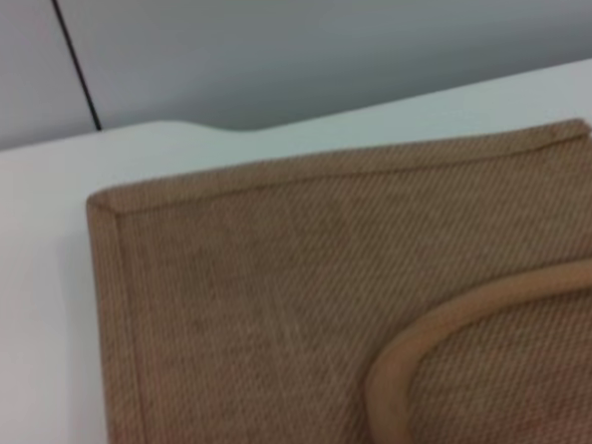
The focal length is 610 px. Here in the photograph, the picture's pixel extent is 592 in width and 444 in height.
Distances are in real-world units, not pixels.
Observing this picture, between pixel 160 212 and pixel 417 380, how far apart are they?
0.460 ft

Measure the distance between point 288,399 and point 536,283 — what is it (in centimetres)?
11.8

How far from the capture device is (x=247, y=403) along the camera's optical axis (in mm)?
239

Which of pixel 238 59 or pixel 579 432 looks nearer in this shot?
pixel 579 432

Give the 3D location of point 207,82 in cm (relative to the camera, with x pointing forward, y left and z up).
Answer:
(35.3, 5.1, 8.1)

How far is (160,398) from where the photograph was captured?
240 mm

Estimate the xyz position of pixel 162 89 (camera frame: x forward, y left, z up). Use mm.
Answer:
(349, 77, 76)

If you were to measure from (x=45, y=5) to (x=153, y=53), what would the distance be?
2.27 inches

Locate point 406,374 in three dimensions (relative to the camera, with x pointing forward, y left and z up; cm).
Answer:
(24.5, -4.4, -6.1)

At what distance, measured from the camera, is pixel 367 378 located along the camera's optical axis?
243mm

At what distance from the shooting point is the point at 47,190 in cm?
30.8

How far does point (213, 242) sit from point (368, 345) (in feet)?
0.279

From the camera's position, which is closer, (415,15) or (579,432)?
(579,432)

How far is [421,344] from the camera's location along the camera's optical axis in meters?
0.250

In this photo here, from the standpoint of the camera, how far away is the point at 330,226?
0.289 meters

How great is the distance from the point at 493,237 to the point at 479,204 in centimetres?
2.1

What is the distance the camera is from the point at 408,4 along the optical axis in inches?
13.59

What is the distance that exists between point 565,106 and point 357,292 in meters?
0.173

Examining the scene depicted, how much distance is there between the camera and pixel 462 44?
14.92 inches

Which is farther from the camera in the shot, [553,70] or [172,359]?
[553,70]

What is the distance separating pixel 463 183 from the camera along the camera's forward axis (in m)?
0.309
